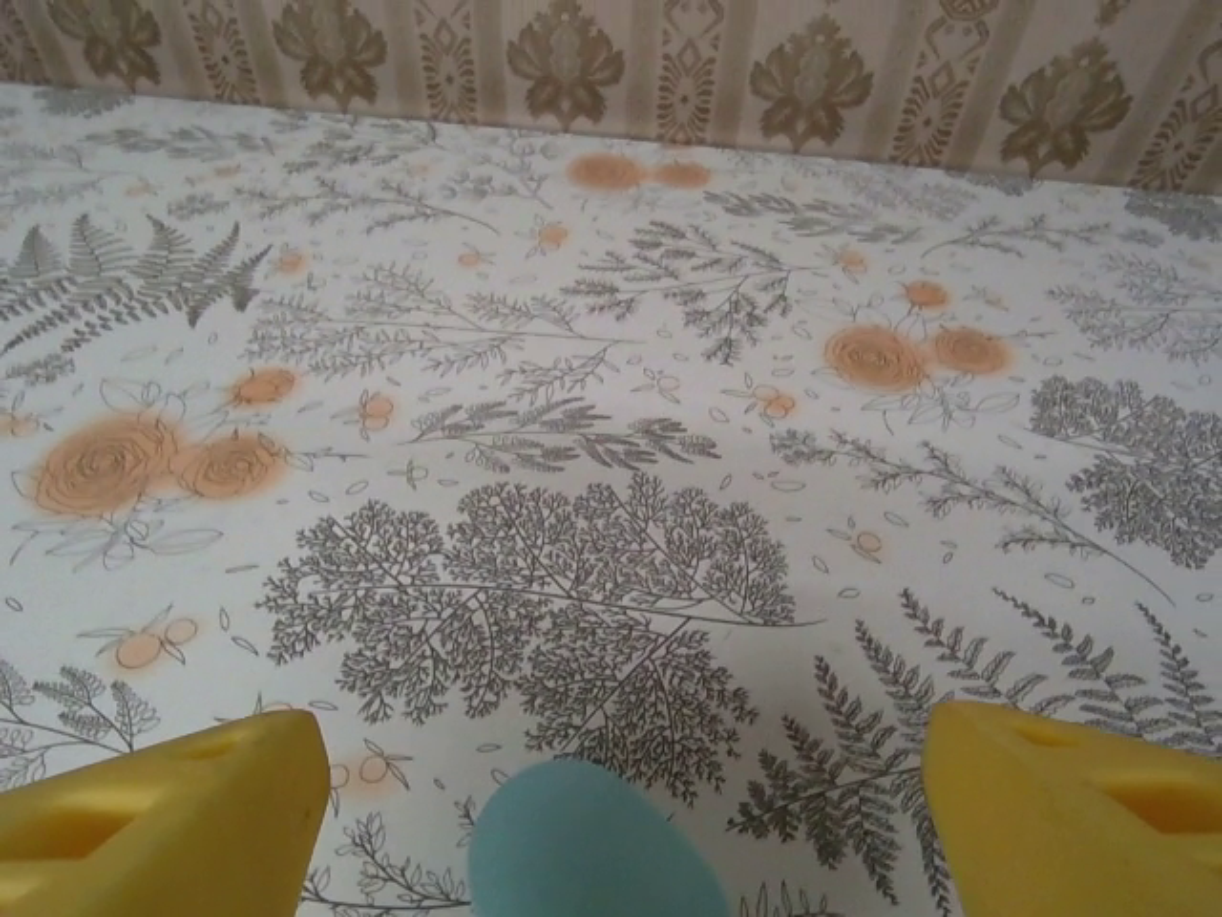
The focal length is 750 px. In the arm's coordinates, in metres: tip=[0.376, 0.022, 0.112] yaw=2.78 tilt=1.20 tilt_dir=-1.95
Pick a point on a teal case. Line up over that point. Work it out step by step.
Teal case: at (594, 845)
Going straight down, the gripper lands at: (611, 895)
Offset right in the picture ≈ -0.003 m
Offset up in the picture ≈ 0.008 m
Picture right, in the arm's axes = (cos(yaw), sin(yaw)) = (cos(2.78), sin(2.78)) = (-0.935, 0.354)
Picture up, in the arm's axes = (-sin(yaw), cos(yaw)) = (-0.354, -0.935)
Move = offset right · picture right + offset up · picture up = -0.003 · (-0.935, 0.354) + 0.008 · (-0.354, -0.935) = (0.000, -0.009) m
New position = tip + move = (0.376, 0.022) + (0.000, -0.009) = (0.376, 0.013) m
Length of the move = √(0.000² + (-0.009)²) = 0.009 m
Lined up before the move (within 0.02 m)? 0.009 < 0.02, so yes
